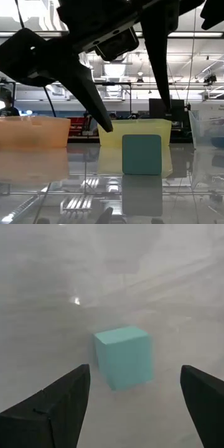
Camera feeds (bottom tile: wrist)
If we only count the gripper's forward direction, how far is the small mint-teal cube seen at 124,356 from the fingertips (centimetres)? 0.9 centimeters
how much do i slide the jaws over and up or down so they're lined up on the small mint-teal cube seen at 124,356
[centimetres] left: 0.6 centimeters, up: 0.5 centimeters
